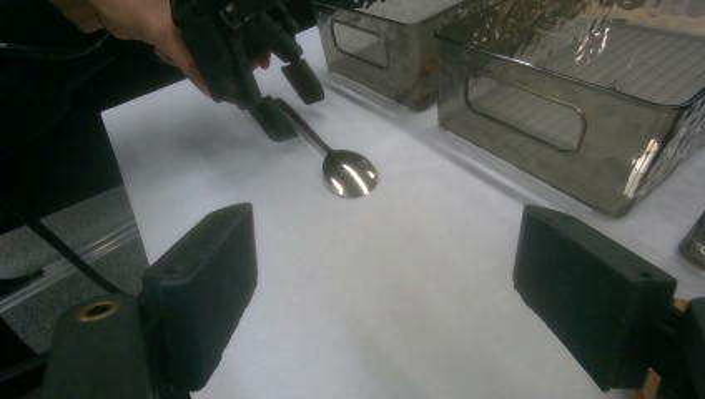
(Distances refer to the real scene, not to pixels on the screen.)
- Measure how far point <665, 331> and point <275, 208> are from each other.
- 23.3 cm.
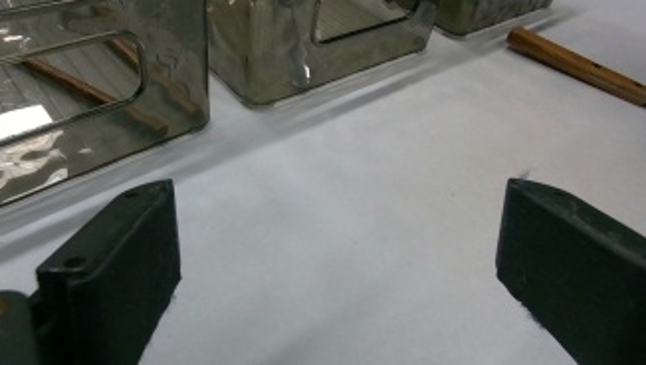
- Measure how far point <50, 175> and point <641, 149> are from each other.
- 31.0 cm.
